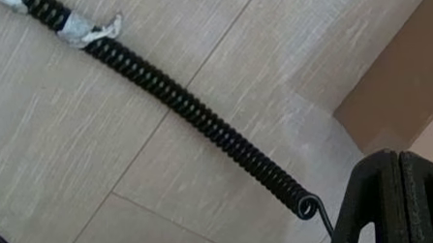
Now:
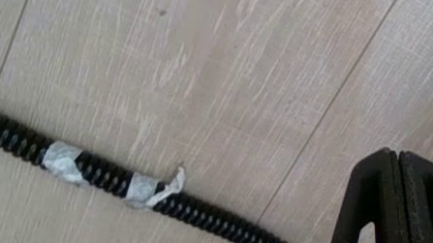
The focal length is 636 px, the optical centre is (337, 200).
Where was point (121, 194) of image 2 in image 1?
[57, 27]
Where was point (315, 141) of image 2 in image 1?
[248, 13]
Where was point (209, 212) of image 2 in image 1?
[141, 65]
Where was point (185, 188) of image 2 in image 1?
[120, 37]
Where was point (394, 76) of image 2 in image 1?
out of view
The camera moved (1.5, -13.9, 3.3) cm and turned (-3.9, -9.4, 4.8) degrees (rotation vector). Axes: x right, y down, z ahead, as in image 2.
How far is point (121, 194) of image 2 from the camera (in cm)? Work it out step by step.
Same point in image 1: (57, 27)
Lens distortion: small
Without the rotation = (57, 27) rotated by (3.9, 9.4, -4.8) degrees = (156, 10)
Parallax in y = 10 - 194 = -184 px
Pixels from centre = 10 - 200 = -190 px
Depth = (focal length * move down - pixels from centre * move ahead) / parallax = (636 * (-13.9) - (-190) * 3.3) / (-184) = (-8840.4 - (-627)) / (-184) = -8213.4 / (-184) = 44.6 cm
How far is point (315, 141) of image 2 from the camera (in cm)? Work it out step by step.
Same point in image 1: (248, 13)
Lens distortion: small
Without the rotation = (248, 13) rotated by (3.9, 9.4, -4.8) degrees = (335, -29)
Parallax in y = -29 - 141 = -170 px
Pixels from centre = -29 - 200 = -229 px
Depth = (focal length * move down - pixels from centre * move ahead) / parallax = (636 * (-13.9) - (-229) * 3.3) / (-170) = (-8840.4 - (-755.7)) / (-170) = -8084.7 / (-170) = 47.6 cm
